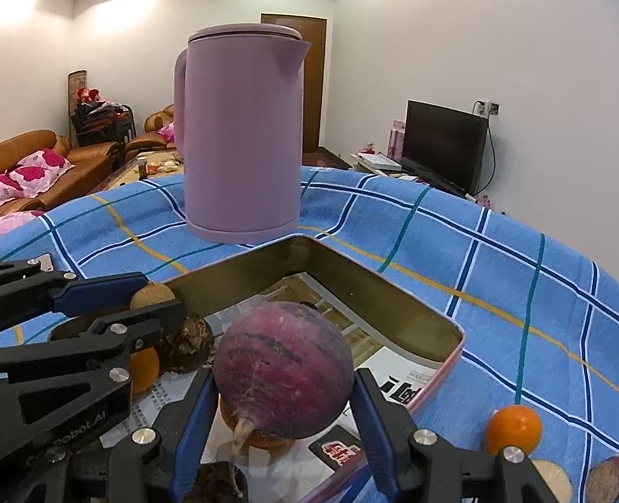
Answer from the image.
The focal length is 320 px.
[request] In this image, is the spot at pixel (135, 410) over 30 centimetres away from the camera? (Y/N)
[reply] N
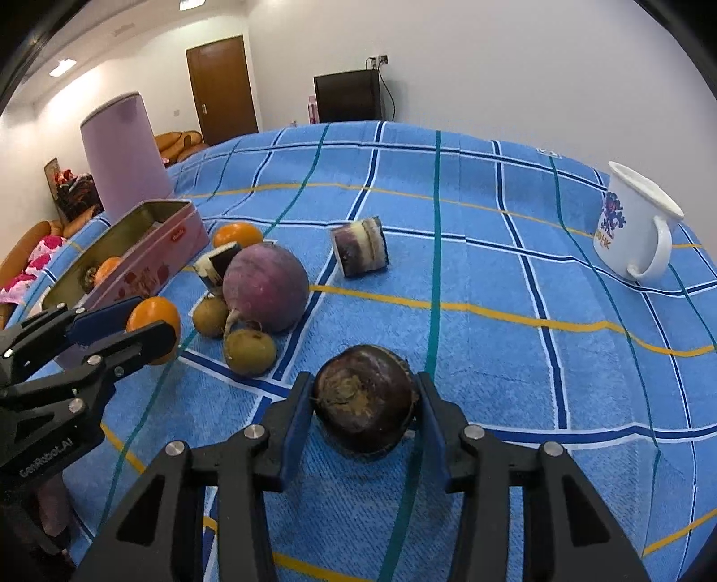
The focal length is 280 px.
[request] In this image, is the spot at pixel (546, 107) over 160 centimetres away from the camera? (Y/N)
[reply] N
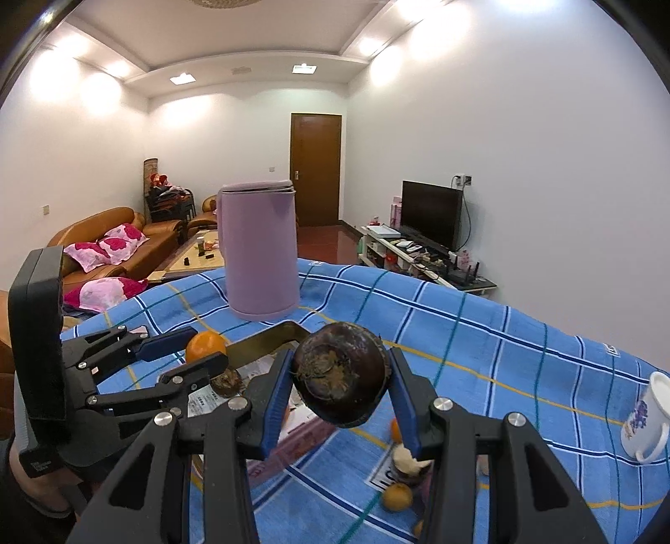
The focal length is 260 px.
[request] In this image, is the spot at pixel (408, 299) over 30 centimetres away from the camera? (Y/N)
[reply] Y
